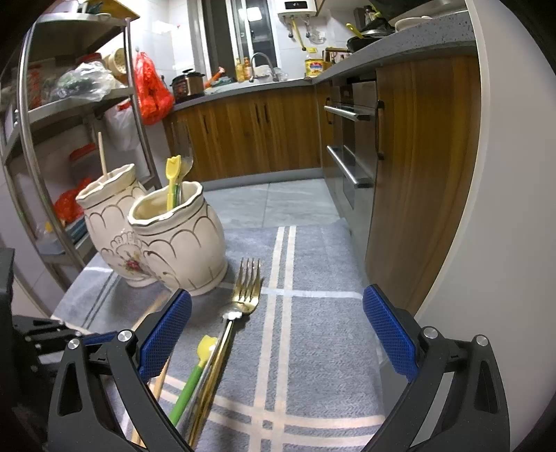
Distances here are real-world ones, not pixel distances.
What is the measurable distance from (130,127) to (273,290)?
1.14 metres

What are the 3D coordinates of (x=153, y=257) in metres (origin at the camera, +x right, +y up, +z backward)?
(-0.108, -0.024, -0.162)

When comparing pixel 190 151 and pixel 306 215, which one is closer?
pixel 190 151

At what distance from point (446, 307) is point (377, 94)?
49.0 centimetres

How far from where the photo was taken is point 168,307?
0.09 metres

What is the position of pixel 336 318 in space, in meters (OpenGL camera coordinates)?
(0.048, -0.074, -0.165)

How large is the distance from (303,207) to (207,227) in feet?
3.87

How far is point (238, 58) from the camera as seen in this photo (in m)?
1.58

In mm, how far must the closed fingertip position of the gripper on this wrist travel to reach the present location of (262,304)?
69

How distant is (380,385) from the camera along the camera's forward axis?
111mm

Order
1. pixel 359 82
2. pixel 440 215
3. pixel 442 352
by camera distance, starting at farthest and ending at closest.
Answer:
pixel 359 82
pixel 440 215
pixel 442 352

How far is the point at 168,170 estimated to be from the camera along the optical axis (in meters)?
0.20

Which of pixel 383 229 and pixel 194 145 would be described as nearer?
pixel 383 229

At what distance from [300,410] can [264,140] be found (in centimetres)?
158.2

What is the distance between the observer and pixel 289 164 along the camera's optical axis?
158.5 cm

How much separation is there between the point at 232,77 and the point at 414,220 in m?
2.14

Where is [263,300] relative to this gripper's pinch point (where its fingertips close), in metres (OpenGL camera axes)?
(-0.015, -0.029, -0.063)

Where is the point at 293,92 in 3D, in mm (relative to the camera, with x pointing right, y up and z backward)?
(102, 952, -1264)

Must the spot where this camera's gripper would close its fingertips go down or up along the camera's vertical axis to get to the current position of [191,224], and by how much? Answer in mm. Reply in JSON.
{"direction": "up", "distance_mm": 42}

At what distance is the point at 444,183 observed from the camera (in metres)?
0.24

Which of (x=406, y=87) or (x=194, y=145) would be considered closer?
(x=406, y=87)

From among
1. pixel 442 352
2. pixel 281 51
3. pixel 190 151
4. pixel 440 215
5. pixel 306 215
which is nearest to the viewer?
pixel 442 352

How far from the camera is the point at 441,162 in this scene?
238 millimetres

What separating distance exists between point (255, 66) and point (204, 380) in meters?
2.19

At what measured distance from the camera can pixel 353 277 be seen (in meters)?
0.20

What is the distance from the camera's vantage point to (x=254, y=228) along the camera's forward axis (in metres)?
0.28

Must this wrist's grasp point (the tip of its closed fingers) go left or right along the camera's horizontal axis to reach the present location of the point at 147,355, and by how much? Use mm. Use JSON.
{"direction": "left", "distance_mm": 51}
